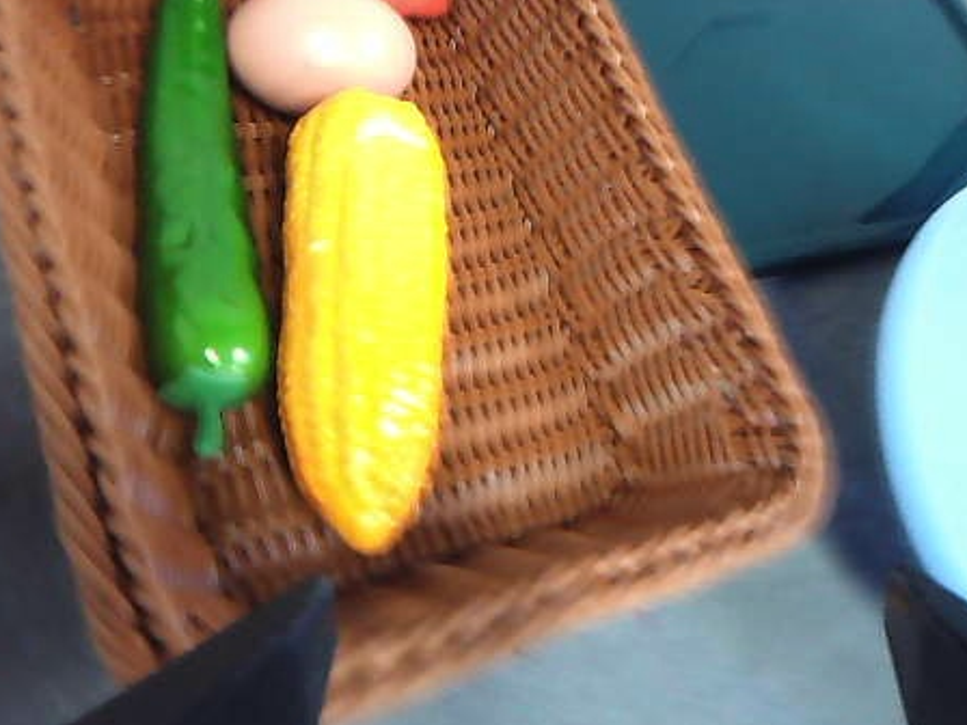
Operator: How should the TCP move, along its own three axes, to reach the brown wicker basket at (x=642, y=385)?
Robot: 0.008 meters to the right, 0.050 meters down, 0.198 meters forward
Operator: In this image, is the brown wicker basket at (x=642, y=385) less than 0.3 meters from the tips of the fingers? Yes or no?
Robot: yes
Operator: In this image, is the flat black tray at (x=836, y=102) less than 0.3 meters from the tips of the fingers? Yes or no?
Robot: no
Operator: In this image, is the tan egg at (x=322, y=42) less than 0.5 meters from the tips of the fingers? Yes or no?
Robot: yes
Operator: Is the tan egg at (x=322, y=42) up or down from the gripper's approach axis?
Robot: up
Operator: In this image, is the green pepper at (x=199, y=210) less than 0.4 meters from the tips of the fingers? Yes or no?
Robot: yes
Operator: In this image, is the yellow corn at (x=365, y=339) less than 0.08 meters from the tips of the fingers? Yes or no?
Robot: no
